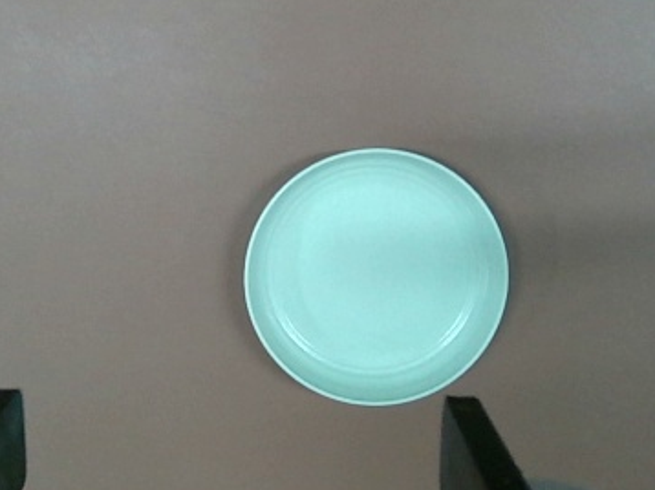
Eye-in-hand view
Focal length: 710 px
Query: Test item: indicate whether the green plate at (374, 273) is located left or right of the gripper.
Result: Right.
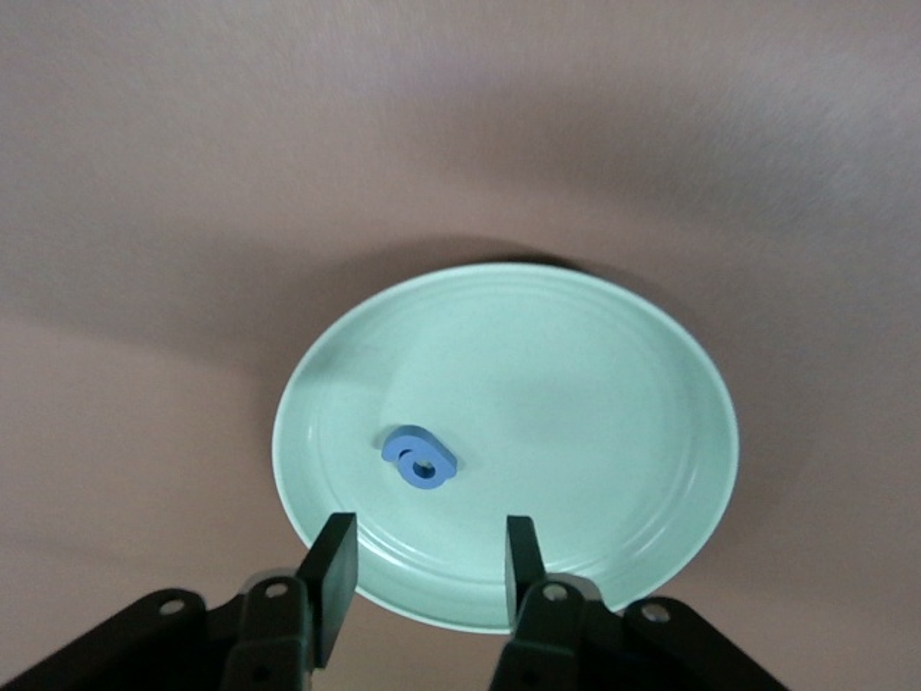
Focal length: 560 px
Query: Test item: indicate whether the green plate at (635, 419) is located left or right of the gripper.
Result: Right.
